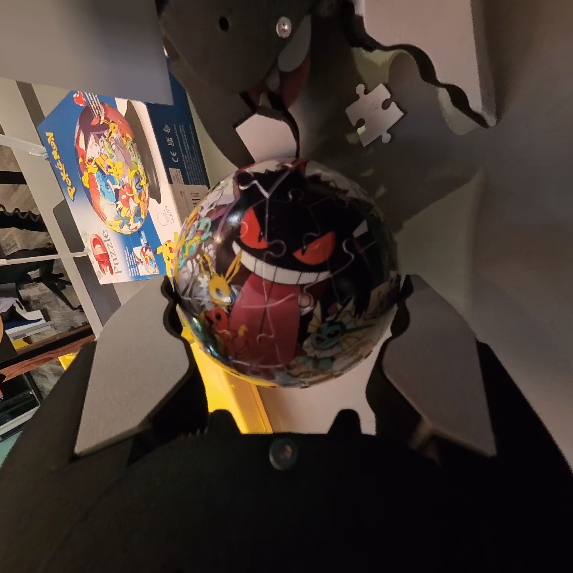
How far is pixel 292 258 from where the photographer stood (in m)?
0.086

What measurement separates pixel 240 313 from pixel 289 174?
0.192 ft

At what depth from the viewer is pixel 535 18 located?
11.6cm

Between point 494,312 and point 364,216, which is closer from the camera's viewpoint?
point 364,216

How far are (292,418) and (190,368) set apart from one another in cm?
26.7

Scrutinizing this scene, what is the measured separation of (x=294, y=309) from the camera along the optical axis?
0.089 metres

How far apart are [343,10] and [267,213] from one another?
0.423 ft

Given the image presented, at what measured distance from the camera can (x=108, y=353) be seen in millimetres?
75

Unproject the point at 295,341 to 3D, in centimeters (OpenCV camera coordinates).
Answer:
(0.4, 2.1, 9.3)

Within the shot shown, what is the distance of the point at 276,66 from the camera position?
0.105 metres

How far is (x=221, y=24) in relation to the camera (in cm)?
9.3

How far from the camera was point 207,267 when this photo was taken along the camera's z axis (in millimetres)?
94

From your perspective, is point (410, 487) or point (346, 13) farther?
point (346, 13)

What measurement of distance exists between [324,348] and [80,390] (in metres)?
0.078

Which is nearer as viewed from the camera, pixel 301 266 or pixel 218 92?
pixel 301 266

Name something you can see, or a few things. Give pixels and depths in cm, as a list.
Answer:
- puzzle ball (288, 273): 8.6 cm
- white table (511, 248): 14.6 cm

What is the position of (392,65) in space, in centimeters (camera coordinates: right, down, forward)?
(6.5, -13.6, 14.8)

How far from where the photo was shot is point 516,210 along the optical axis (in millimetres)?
140
